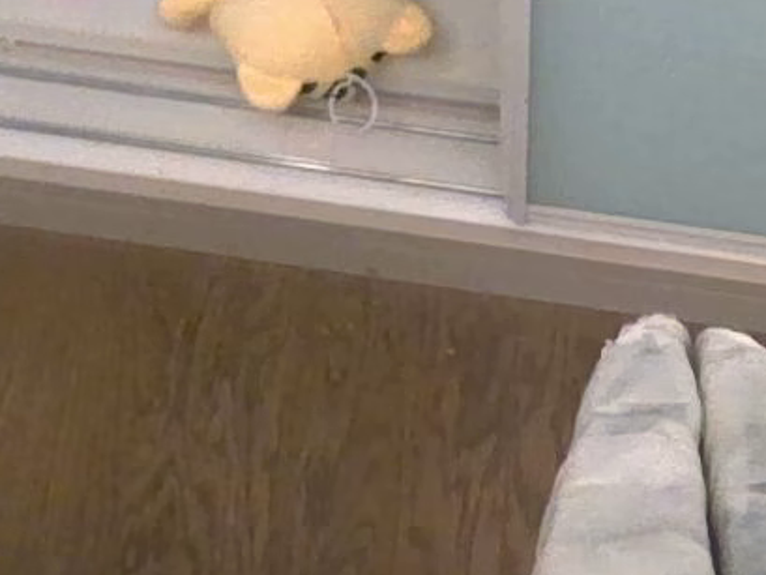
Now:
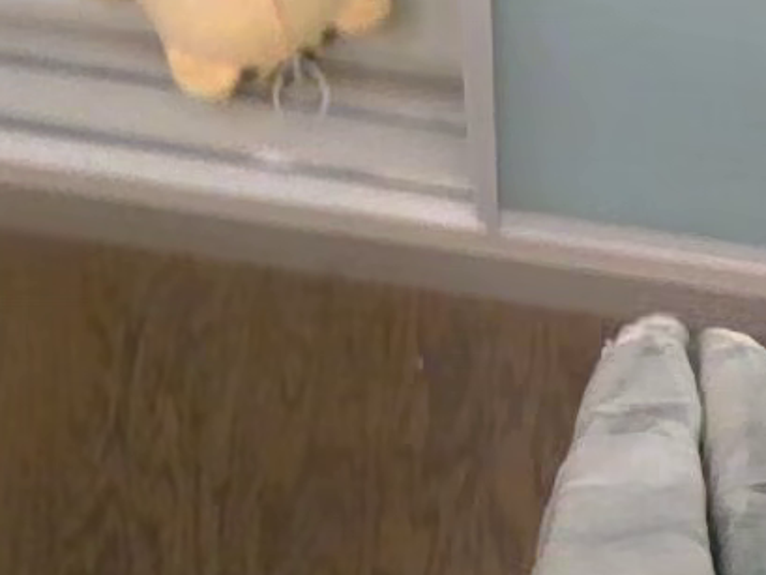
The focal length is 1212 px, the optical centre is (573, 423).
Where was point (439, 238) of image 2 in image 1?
[473, 234]
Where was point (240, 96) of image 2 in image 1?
[298, 111]
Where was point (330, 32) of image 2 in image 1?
[379, 54]
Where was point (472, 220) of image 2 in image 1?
[503, 218]
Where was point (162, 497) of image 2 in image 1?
[217, 466]
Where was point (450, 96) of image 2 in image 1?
[486, 112]
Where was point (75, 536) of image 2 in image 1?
[138, 500]
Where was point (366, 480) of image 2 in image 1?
[403, 452]
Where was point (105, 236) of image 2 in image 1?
[170, 242]
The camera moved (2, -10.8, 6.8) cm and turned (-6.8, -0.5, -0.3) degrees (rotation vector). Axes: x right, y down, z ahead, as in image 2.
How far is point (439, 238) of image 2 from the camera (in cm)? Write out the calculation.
Same point in image 1: (473, 234)
Lens distortion: small
Corrected for the turn = (473, 234) rotated by (6.8, 0.5, 0.3) degrees = (483, 83)
Disparity in y = 83 - 238 = -155 px
Pixels from centre = 83 - 423 = -340 px
Depth = (focal length * move down - pixels from centre * move ahead) / disparity = (1212 * (-10.8) - (-340) * 6.8) / (-155) = (-13089.6 - (-2312)) / (-155) = -10777.6 / (-155) = 69.5 cm
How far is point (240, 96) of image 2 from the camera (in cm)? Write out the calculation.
Same point in image 1: (298, 111)
Lens distortion: small
Corrected for the turn = (298, 111) rotated by (6.8, 0.5, 0.3) degrees = (301, -49)
Disparity in y = -49 - 96 = -145 px
Pixels from centre = -49 - 423 = -472 px
Depth = (focal length * move down - pixels from centre * move ahead) / disparity = (1212 * (-10.8) - (-472) * 6.8) / (-145) = (-13089.6 - (-3209.6)) / (-145) = -9880 / (-145) = 68.1 cm
